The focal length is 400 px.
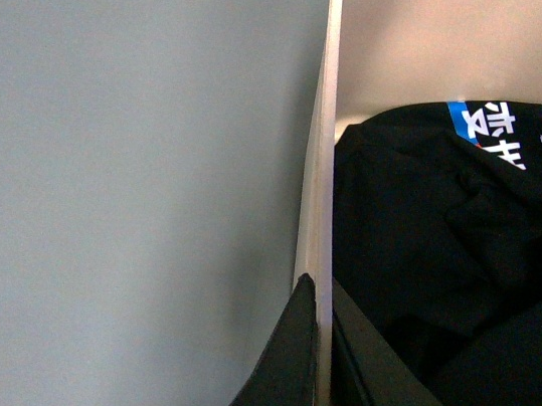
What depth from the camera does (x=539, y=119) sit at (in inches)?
11.48

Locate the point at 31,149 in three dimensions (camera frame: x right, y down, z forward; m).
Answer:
(-0.199, -0.045, 0.334)

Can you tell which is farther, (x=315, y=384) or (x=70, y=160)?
(x=70, y=160)

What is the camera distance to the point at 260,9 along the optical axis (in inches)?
14.65

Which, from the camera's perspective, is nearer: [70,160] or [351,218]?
[351,218]

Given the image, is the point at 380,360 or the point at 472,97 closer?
the point at 380,360

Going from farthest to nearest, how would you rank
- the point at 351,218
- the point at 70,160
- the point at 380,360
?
the point at 70,160 → the point at 351,218 → the point at 380,360

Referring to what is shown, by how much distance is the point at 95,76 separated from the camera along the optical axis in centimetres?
35.4

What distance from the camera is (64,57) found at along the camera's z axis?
36.0cm

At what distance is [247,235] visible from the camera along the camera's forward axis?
31.3cm

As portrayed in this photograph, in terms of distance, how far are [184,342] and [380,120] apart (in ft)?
0.71

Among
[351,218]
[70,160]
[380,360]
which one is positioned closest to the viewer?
[380,360]

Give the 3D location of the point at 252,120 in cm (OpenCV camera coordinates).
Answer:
(-1.5, -7.0, 34.1)

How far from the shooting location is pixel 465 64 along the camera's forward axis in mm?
260

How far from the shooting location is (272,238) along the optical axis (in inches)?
12.27

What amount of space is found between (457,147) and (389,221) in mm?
77

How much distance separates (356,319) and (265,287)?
226mm

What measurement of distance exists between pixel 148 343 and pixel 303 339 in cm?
24.7

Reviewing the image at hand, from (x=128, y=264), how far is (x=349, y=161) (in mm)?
182

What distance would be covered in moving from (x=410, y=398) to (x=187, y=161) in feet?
0.95

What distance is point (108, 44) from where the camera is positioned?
363 mm

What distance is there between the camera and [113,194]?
323mm

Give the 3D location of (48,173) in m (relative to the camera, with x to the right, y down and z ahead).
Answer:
(-0.181, -0.024, 0.327)
